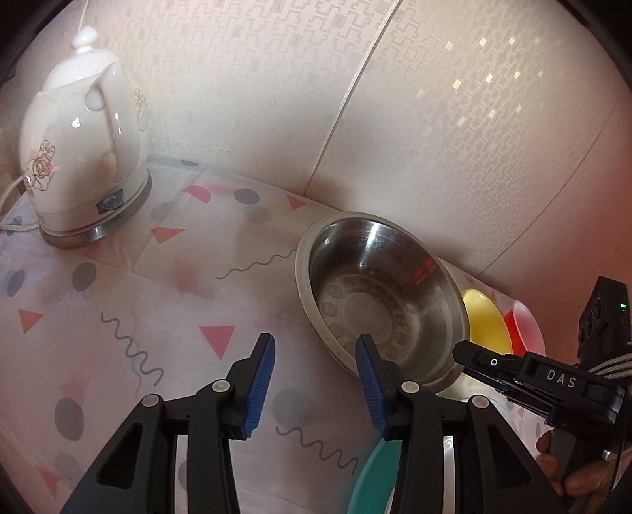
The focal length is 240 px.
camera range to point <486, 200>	28.5cm.
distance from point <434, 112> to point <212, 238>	27.4cm.
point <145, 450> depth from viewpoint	4.1cm.
